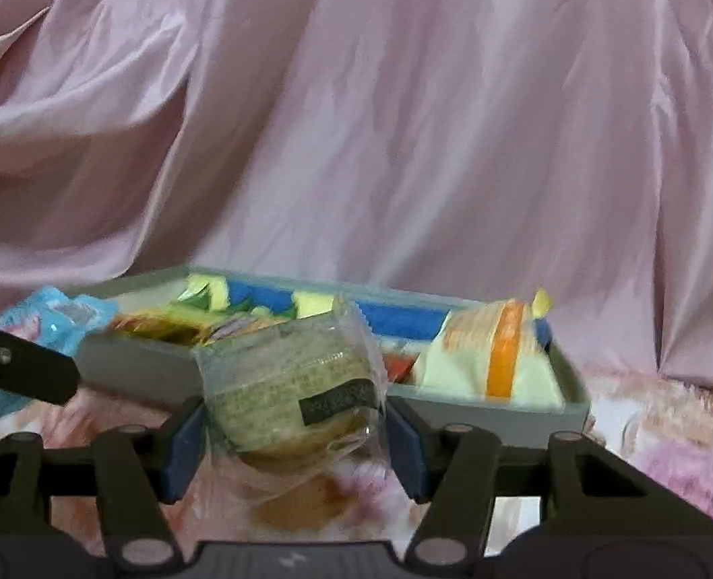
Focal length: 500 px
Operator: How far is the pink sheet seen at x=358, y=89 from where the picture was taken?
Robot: roughly 51.2 cm
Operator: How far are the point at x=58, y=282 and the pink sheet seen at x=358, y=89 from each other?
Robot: roughly 37.0 cm
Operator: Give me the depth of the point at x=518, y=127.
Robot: roughly 46.6 cm
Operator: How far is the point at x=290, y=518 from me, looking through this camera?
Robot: roughly 23.2 cm
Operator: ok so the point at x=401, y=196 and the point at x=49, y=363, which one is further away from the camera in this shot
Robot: the point at x=401, y=196
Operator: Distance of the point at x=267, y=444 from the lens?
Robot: roughly 11.7 cm
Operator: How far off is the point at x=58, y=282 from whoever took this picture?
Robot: roughly 41.7 cm
